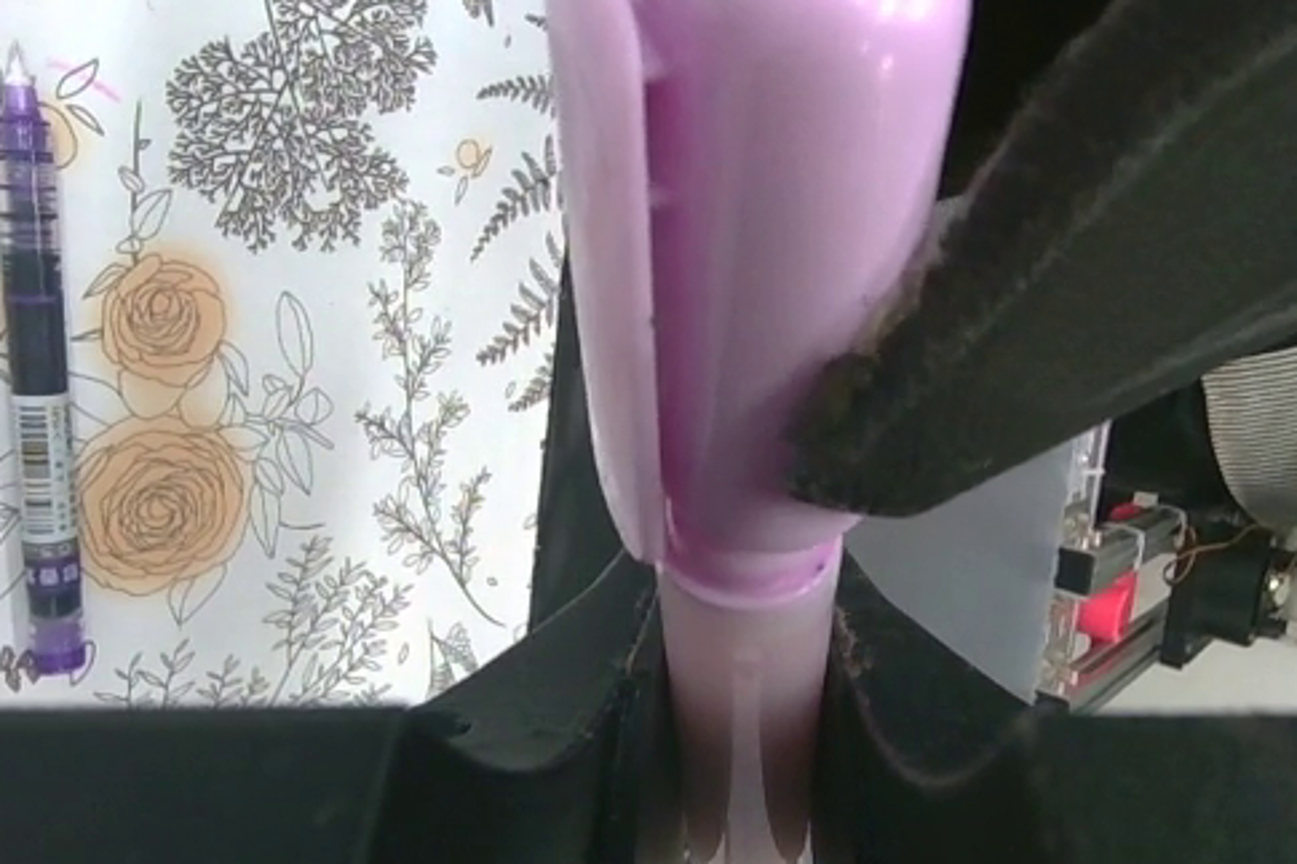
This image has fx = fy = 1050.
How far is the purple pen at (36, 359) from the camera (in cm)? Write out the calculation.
Physical span ≈ 12.3 cm
Endpoints: (17, 49), (56, 673)
Span in the image = √((56 − 17)² + (673 − 49)²) = 625 px
Distance = focal length × physical span / span in the image = 1050 × 12.3 / 625 = 20.7 cm
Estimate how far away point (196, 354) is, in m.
0.232
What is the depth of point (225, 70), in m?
0.226
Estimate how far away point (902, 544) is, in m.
0.545
